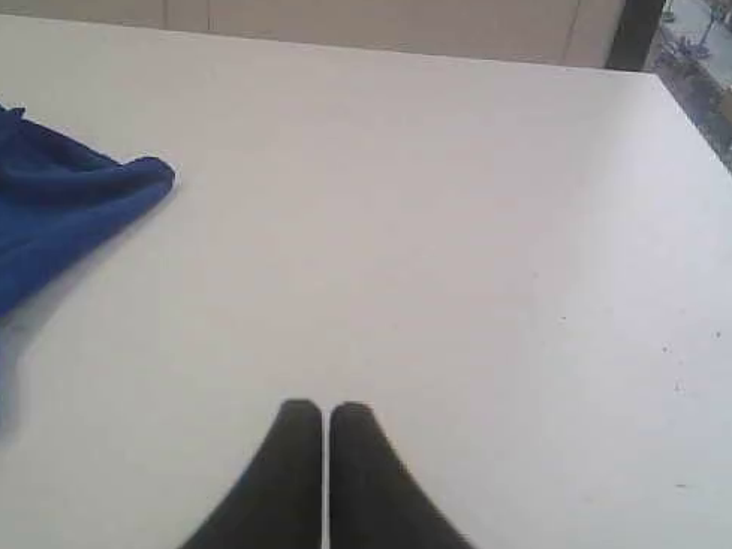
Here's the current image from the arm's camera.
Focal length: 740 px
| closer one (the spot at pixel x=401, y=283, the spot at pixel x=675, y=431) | The spot at pixel x=675, y=431. |
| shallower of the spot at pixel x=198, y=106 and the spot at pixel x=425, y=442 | The spot at pixel x=425, y=442. |
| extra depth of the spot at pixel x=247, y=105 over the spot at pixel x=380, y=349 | 21.3cm. |
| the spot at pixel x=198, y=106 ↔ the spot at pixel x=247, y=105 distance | 3.9cm. |
